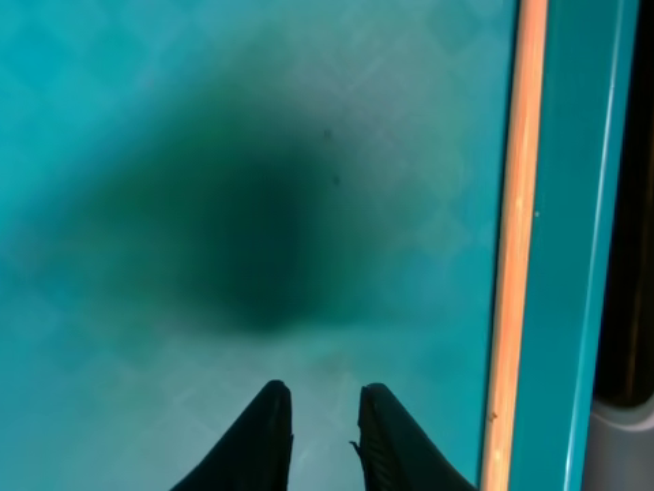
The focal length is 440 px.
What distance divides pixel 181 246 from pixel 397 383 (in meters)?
0.068

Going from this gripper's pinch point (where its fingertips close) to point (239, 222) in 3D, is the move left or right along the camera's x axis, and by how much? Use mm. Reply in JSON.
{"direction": "left", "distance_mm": 22}

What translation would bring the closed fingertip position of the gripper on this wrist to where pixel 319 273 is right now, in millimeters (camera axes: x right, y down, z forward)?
(-1, -27, 21)

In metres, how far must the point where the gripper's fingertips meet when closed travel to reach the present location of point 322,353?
0.025

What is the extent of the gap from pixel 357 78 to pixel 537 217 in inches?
2.29

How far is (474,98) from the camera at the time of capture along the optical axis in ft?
0.367

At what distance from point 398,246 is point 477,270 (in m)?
0.023

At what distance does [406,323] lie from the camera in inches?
4.71

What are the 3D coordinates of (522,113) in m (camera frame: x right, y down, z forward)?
(0.049, -0.033, 0.111)

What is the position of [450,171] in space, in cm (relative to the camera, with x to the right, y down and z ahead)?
(3.2, -1.9, 11.4)

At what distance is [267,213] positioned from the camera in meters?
0.113

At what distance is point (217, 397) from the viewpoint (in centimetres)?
11.9

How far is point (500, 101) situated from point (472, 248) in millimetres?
38

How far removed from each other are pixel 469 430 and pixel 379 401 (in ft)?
0.193

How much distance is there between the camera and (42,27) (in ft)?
0.335

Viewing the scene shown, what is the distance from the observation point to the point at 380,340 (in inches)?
4.71

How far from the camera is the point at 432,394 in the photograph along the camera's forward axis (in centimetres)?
12.3

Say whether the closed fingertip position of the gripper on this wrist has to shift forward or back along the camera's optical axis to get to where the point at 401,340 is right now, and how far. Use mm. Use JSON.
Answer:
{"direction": "forward", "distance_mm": 25}

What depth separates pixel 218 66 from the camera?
10.6cm

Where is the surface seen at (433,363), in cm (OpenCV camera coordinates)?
(2.9, 3.2, 12.2)

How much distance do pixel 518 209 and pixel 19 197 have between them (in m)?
0.125

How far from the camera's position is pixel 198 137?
0.357ft
